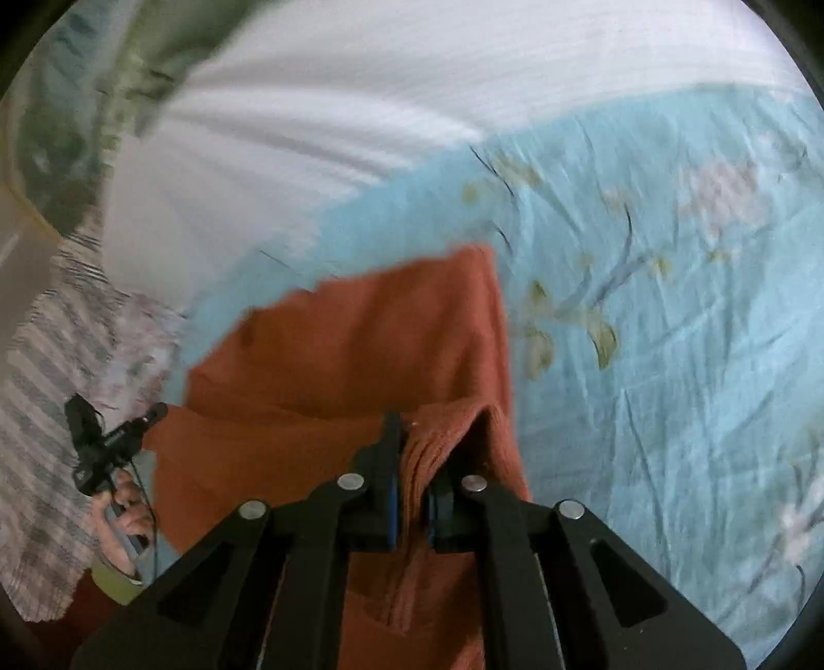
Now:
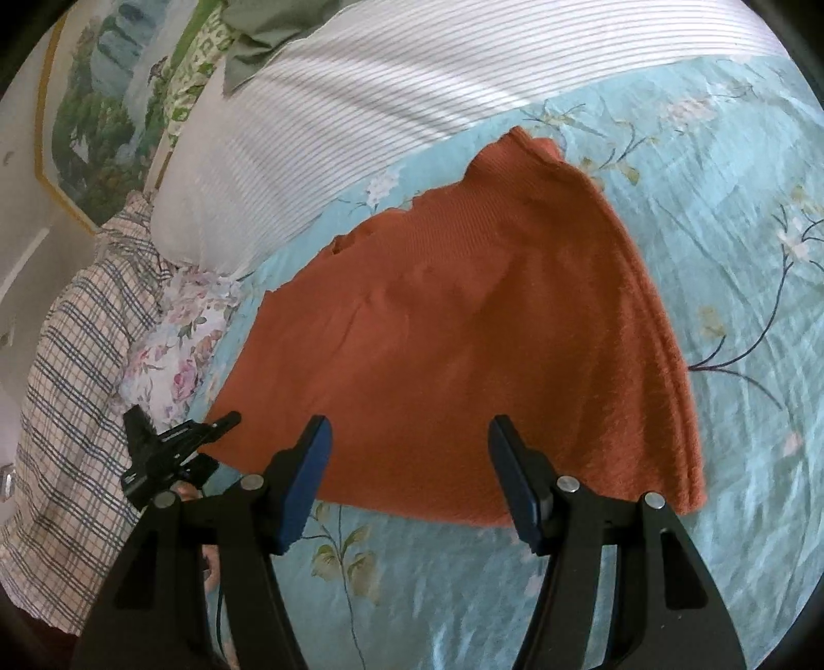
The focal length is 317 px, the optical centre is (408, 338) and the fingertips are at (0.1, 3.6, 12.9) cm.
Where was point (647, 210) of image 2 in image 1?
[607, 423]
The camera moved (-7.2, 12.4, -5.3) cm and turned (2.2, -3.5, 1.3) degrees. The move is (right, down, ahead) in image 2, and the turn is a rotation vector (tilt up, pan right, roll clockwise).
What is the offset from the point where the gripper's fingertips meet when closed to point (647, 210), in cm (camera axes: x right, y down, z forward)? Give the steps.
Match in image 1: (607, 423)
Lens distortion: too large to triangulate
Depth: about 15.1 cm
Right of the camera: about 15.7 cm
Down from the camera: about -8.4 cm
From the fingertips = (right, down, depth) - fingertips = (15.7, -8.4, 15.1) - (0.1, 3.6, 12.9) = (15.6, -12.0, 2.2) cm
Would the fingertips close on that exact spot? no
